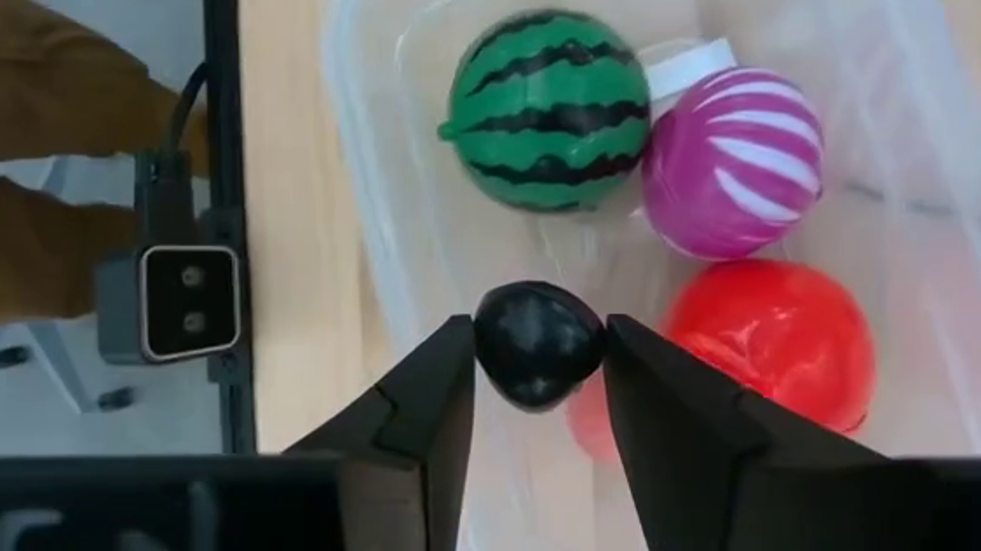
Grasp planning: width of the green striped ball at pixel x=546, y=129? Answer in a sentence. The true width of the green striped ball at pixel x=546, y=129 is 5.7 centimeters.
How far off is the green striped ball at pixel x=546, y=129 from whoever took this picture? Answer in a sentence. The estimated depth of the green striped ball at pixel x=546, y=129 from the camera is 14.9 centimeters.
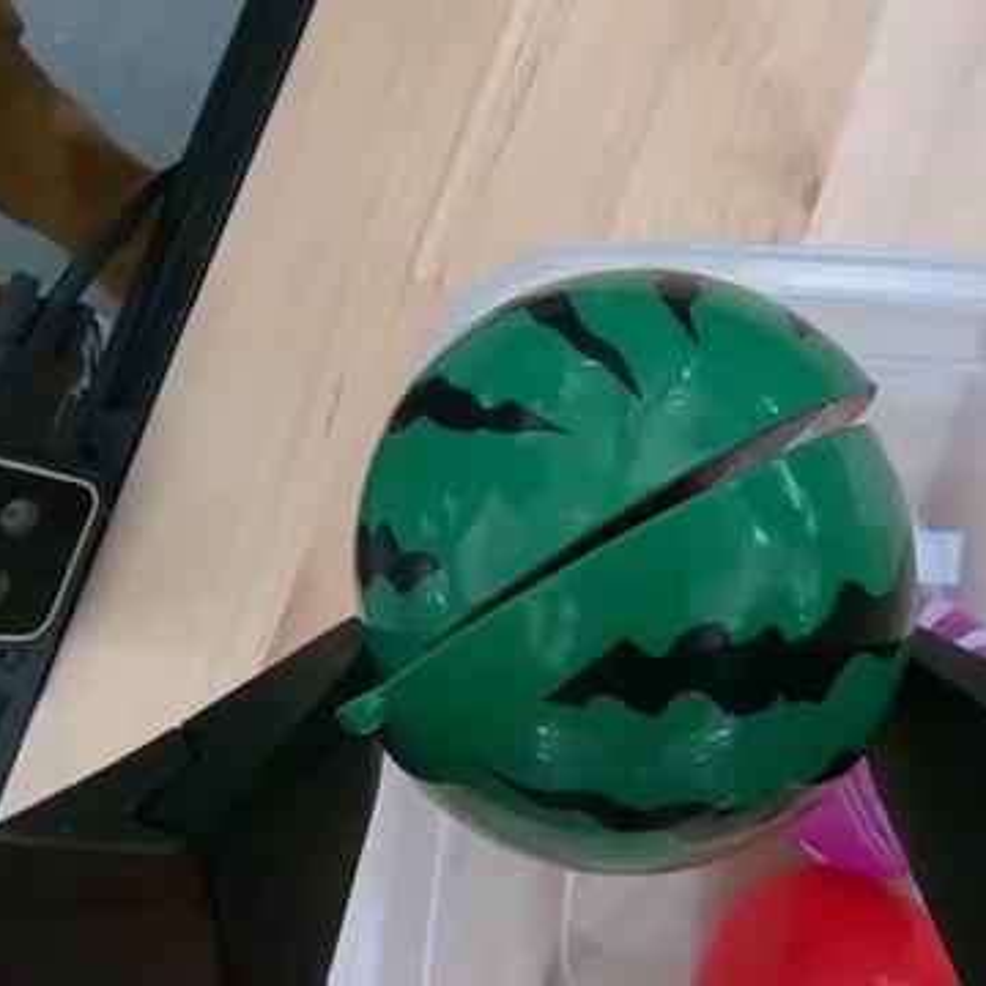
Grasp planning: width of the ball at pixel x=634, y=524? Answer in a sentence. The true width of the ball at pixel x=634, y=524 is 5.5 centimeters.
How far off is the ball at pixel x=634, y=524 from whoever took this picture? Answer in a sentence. The estimated depth of the ball at pixel x=634, y=524 from the camera is 7.7 centimeters.
